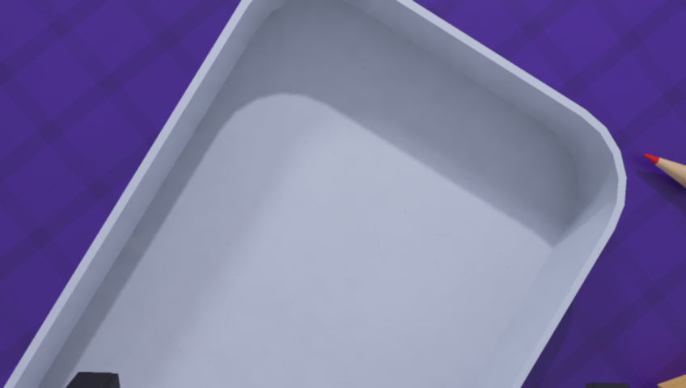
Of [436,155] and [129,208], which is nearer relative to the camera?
[129,208]

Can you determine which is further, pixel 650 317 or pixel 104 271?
pixel 650 317

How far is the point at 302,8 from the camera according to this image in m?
0.252

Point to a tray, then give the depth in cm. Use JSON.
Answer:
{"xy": [342, 216], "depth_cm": 25.4}

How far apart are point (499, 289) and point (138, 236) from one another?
0.495 feet

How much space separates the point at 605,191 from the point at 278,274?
13.3 cm

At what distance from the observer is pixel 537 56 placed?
0.854 ft

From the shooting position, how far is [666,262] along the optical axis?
0.264 metres

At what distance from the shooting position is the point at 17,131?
250 millimetres

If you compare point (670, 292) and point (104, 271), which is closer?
point (104, 271)

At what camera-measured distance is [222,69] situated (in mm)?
236

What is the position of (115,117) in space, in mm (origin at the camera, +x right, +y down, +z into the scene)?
(-94, -31, 251)

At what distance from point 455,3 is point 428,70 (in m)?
0.031

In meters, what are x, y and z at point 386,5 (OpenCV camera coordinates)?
(0.016, -0.071, 0.231)

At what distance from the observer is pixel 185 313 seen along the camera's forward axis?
25.1 cm

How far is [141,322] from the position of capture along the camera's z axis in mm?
250

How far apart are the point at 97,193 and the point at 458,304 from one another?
156 mm

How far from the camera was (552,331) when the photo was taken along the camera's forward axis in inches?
8.85
